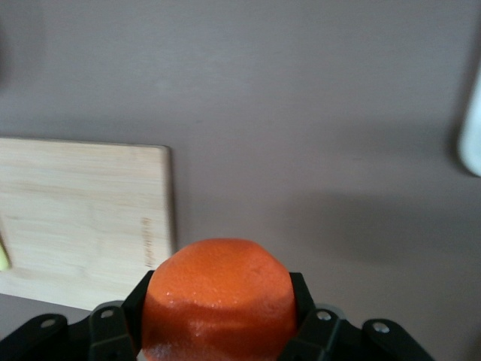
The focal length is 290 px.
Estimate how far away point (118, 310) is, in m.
0.114
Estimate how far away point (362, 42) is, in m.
0.261
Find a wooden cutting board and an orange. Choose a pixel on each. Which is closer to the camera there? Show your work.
Wooden cutting board: pixel (86, 213), depth ≈ 36.1 cm
Orange: pixel (219, 304), depth ≈ 12.7 cm
Depths: 12.7 < 36.1
Closer to the camera: orange
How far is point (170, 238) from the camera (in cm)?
35.0
